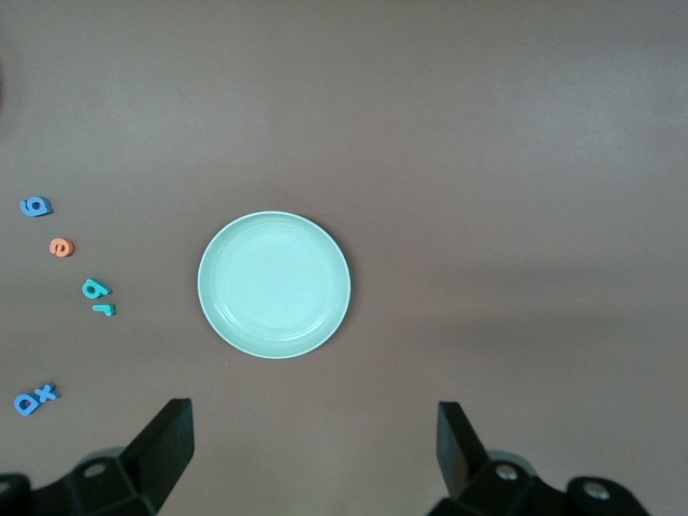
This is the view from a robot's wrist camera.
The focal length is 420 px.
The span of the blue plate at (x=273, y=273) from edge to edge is 19.8 centimeters.
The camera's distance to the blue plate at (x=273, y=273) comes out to 55.9 centimeters.
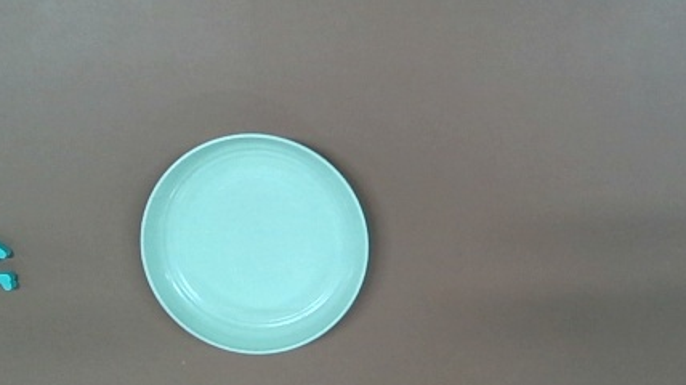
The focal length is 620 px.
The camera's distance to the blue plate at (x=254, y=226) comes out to 55.9 centimeters.
